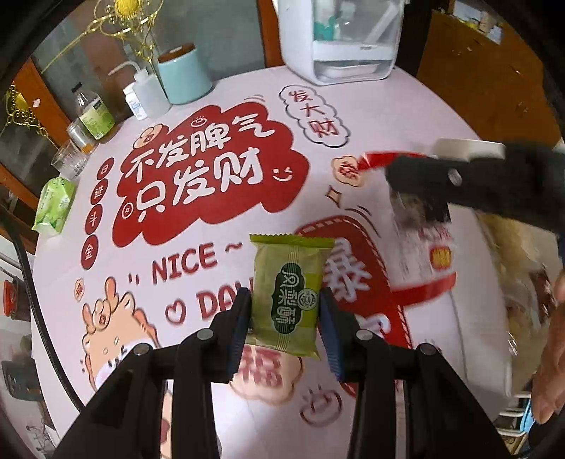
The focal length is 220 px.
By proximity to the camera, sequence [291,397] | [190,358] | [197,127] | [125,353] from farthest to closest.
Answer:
[197,127] → [125,353] → [291,397] → [190,358]

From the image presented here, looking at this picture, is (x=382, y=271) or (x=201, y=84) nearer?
(x=382, y=271)

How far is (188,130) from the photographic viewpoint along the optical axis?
1.138ft

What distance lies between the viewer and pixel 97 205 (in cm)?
30.1

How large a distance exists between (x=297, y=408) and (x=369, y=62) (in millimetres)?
622

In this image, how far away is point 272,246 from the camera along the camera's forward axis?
0.119 meters

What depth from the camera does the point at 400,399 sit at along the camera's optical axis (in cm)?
15.4

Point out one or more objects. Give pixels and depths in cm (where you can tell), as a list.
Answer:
- pale blue canister (183,75): 32.9 cm
- glass (69,161)
- white squeeze bottle (150,93): 33.3 cm
- white dispenser box (339,39)
- green tissue pack (54,206)
- green-label bottle (93,113)

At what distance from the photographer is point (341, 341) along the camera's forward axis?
7.3cm

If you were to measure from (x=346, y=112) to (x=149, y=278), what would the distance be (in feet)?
1.356

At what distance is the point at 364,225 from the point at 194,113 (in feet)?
1.285

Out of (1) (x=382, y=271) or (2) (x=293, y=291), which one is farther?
(1) (x=382, y=271)

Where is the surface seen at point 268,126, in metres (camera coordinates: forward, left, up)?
(0.328, 0.020, 0.188)

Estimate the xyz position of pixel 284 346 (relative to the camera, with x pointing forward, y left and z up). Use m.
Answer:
(0.102, -0.002, -0.055)

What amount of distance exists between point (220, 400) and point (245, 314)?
0.164 metres

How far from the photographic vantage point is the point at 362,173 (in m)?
0.277

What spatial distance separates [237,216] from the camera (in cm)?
26.3

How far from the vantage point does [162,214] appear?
27.4cm
